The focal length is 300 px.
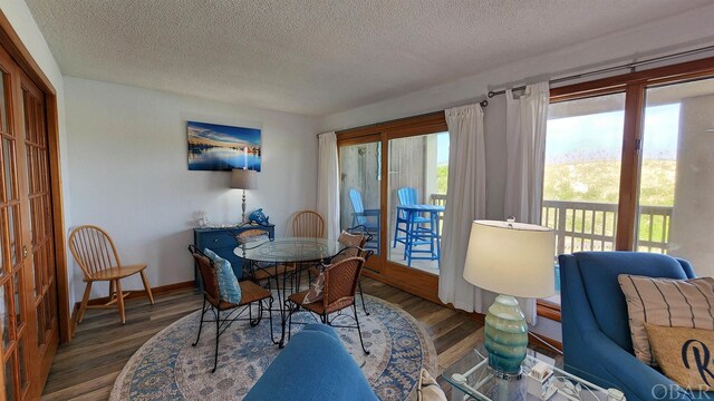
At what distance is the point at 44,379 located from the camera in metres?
1.98

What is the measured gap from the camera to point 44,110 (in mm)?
2393

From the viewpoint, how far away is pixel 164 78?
10.0 feet

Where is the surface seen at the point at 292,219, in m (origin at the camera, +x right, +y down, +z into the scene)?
(-1.00, 0.30, 4.71)

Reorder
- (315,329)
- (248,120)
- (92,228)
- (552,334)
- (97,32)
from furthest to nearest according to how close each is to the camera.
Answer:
(248,120), (92,228), (552,334), (97,32), (315,329)

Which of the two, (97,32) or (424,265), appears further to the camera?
(424,265)

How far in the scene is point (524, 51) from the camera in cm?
243

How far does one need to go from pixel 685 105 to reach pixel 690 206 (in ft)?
2.23

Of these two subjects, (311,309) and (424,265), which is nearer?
(311,309)

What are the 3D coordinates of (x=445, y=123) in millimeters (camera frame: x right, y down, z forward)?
(950, -830, 3234)

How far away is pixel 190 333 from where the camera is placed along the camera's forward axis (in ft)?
8.68

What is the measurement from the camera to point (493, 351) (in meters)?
1.44

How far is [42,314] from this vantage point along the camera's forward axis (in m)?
2.08

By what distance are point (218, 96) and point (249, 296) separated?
8.28ft

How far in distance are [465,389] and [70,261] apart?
12.2 feet

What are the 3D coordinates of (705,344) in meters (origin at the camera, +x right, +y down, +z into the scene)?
(1.56, 0.64, 1.35)

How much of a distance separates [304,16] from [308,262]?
72.3 inches

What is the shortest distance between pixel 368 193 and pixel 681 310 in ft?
10.7

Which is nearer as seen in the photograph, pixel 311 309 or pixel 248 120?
pixel 311 309

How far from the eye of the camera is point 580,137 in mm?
2488

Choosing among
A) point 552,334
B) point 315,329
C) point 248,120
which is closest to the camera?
point 315,329

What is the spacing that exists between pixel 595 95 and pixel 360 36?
187 cm

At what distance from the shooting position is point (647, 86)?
2096mm
